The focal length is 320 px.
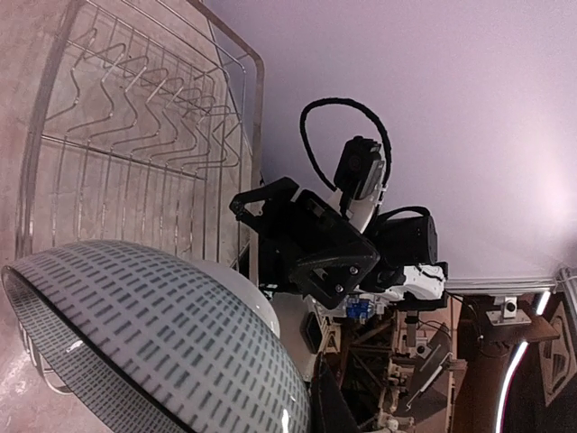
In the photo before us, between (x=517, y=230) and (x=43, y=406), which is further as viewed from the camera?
(x=517, y=230)

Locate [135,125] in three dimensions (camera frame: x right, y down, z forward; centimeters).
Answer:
(-19.9, -11.8, 37.0)

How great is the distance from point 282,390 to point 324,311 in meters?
0.955

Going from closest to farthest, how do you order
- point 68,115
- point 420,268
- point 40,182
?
point 40,182, point 68,115, point 420,268

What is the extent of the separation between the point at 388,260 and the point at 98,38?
44.3 centimetres

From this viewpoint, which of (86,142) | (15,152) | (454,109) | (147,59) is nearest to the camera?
(15,152)

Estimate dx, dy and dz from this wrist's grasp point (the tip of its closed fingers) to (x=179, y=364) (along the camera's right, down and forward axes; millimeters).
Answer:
(-20, -25, -45)

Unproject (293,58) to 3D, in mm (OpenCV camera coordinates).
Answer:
(8, -305, 562)

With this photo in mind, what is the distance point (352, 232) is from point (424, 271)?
0.262 m

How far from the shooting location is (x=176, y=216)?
1.455 feet

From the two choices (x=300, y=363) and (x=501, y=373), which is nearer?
(x=300, y=363)

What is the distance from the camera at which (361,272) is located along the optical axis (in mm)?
261

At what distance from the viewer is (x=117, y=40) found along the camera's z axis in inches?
12.83

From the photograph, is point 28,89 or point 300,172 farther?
point 300,172

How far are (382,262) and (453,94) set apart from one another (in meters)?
0.362

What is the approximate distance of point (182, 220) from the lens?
17.95 inches

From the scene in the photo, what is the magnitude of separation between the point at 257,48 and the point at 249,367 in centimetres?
63.0

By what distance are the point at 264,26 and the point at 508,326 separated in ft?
2.896

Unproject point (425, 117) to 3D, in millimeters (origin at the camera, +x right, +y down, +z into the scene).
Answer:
(257, -187, 544)

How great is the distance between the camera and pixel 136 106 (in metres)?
0.369

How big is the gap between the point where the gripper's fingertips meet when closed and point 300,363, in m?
0.831

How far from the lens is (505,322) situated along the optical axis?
659 millimetres

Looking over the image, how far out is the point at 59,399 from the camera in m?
0.244

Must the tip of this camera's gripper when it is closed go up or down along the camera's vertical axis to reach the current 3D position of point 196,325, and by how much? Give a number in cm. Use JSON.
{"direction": "up", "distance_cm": 2.9}

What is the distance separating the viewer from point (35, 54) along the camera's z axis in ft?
0.744

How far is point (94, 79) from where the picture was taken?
0.303 metres

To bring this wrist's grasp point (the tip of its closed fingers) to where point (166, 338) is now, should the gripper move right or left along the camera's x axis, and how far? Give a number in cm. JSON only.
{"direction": "left", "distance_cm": 2.4}
